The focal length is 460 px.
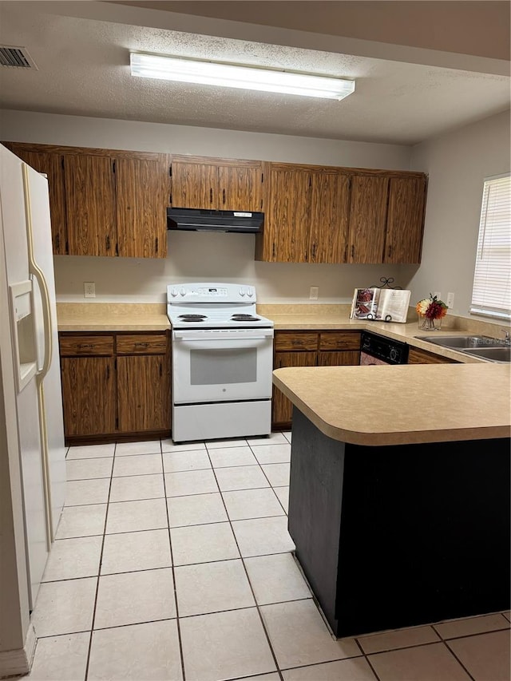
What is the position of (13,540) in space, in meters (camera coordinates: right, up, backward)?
(-0.80, -0.66, -1.54)

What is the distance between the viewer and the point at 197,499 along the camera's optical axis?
9.00 feet

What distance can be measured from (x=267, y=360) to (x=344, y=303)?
117 centimetres

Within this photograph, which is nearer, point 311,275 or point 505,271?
point 505,271

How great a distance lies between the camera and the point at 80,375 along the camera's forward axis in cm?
332

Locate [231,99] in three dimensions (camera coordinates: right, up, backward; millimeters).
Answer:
(-154, 1572, -3027)

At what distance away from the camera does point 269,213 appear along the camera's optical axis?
3.76m

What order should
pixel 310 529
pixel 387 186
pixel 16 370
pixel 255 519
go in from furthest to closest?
pixel 387 186
pixel 255 519
pixel 310 529
pixel 16 370

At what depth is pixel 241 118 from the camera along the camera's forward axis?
3471 millimetres

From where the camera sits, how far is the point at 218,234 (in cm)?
398

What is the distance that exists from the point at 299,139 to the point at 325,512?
3.22m

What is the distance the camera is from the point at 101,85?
9.25 feet

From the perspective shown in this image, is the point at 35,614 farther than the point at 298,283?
No

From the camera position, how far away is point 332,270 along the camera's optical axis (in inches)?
169

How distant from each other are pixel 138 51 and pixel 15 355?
168 cm

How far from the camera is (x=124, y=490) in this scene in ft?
9.30

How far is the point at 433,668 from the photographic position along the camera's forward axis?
1.64 m

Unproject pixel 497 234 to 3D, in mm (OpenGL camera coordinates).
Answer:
(1689, 740, -3236)

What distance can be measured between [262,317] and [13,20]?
252cm

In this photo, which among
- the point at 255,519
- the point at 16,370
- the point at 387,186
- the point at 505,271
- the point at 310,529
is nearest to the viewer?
the point at 16,370

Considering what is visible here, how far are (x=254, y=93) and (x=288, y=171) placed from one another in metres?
0.92

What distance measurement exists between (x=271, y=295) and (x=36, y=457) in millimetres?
2679

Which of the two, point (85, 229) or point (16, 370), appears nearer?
point (16, 370)
